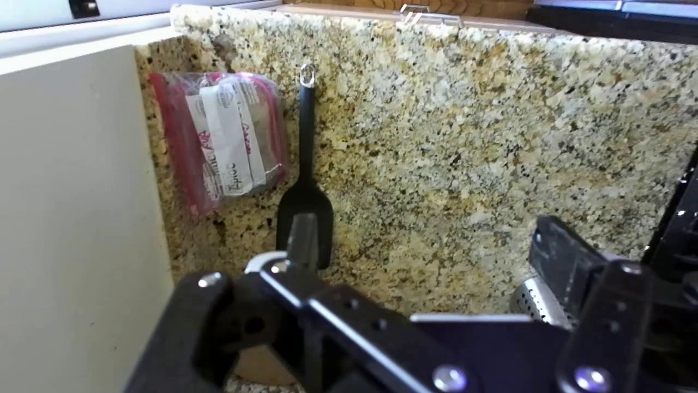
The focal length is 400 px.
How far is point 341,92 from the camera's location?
22.78 inches

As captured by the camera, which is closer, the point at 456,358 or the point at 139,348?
the point at 456,358

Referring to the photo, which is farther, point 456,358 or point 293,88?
point 293,88

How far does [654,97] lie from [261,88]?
544 mm

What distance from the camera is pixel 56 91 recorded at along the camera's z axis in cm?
36.7

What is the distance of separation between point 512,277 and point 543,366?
0.685 meters

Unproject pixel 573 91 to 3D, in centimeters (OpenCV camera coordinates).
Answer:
(30.9, -14.7, 55.6)

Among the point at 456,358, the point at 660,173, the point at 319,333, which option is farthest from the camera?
the point at 660,173

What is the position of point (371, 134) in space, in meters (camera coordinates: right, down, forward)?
(0.030, -0.095, 0.605)

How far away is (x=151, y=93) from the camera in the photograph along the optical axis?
1.632ft

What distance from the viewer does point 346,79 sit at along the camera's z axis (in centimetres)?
56.9

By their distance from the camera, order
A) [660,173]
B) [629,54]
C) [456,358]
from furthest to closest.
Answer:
[660,173]
[629,54]
[456,358]

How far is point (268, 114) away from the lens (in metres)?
0.562

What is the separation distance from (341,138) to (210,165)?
0.194m

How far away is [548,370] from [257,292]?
0.243 ft

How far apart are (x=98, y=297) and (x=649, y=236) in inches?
31.68

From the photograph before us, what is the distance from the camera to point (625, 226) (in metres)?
0.649

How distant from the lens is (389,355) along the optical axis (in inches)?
2.93

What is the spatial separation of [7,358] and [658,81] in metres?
0.800

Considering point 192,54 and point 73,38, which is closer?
point 73,38

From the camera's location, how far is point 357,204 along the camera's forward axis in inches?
26.19

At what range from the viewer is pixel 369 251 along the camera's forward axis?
709 millimetres

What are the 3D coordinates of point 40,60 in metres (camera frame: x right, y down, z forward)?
(-0.282, -0.124, 0.363)
